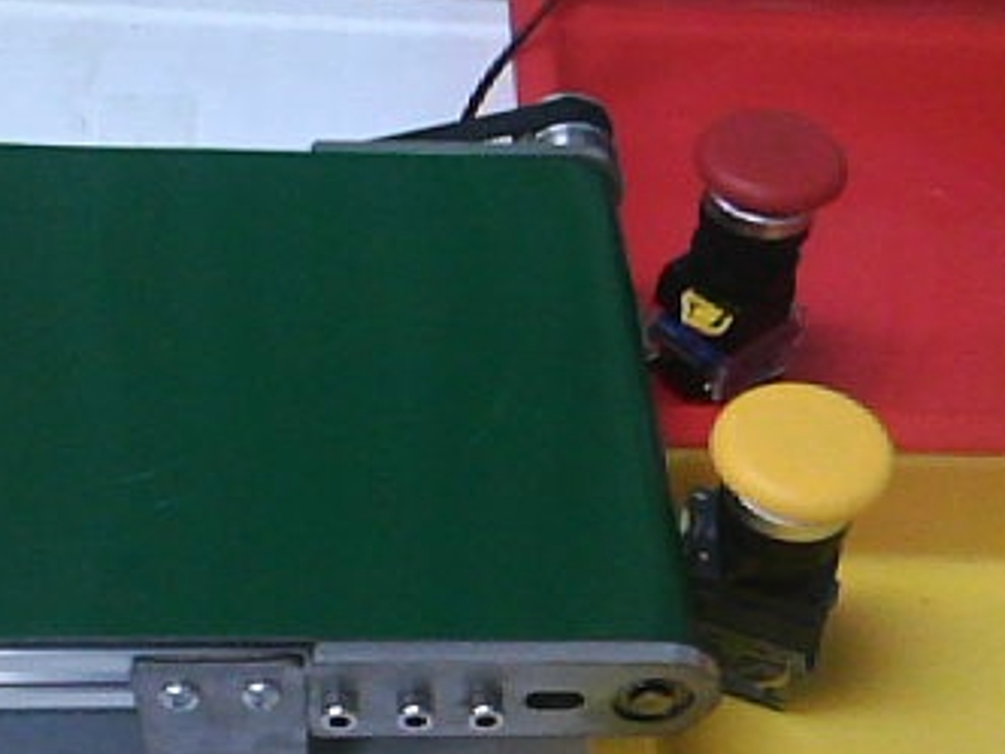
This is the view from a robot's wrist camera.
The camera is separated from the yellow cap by 31.1 cm.
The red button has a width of 3.7 cm.
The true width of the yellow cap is 3.6 cm.
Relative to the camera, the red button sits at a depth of 37.0 cm.
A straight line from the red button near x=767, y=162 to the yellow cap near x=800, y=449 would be 9.5 cm long.
